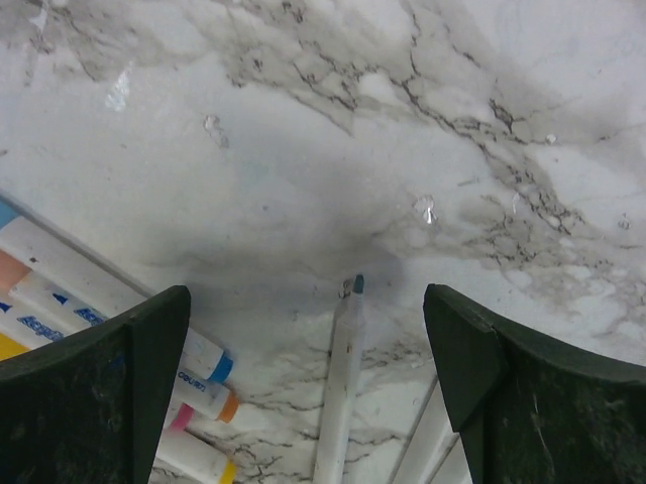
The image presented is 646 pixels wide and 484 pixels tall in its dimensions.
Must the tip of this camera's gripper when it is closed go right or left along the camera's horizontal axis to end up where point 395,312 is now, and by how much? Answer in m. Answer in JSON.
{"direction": "right", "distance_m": 0.037}

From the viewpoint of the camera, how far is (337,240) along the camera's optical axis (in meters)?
0.158

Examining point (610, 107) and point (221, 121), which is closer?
point (221, 121)

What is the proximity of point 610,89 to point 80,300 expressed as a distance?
0.741ft

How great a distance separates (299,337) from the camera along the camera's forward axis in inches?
6.56

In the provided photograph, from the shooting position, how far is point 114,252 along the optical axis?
0.145 m

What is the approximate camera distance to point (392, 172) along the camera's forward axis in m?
0.155

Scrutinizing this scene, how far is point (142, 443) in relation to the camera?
0.108m

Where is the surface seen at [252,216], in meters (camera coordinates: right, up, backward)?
(-0.027, 0.010, -0.150)

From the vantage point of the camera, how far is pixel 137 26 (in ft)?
0.419

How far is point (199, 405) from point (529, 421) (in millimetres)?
128

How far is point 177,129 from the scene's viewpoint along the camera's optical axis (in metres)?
0.138

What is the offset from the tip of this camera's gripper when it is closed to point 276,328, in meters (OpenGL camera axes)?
(-0.013, -0.016, -0.014)

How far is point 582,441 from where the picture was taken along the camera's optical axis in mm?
63

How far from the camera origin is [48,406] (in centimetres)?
7.1

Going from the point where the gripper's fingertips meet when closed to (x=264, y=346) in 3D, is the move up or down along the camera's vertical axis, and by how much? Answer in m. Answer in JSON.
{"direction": "down", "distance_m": 0.024}

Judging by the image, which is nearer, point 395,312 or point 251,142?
point 251,142

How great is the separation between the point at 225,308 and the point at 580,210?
158mm

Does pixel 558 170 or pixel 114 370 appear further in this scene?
pixel 558 170

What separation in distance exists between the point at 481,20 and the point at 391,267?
100 mm

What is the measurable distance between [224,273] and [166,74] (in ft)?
0.241

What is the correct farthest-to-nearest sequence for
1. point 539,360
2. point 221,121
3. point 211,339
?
point 211,339 > point 221,121 > point 539,360

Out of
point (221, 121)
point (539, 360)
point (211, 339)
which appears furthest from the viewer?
point (211, 339)

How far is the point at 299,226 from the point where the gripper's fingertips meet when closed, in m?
0.026

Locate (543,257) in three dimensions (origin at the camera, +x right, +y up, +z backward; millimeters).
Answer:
(98, -6, -177)

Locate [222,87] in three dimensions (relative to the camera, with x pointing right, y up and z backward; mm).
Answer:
(-35, 54, -137)

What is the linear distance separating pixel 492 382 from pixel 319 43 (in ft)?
0.393
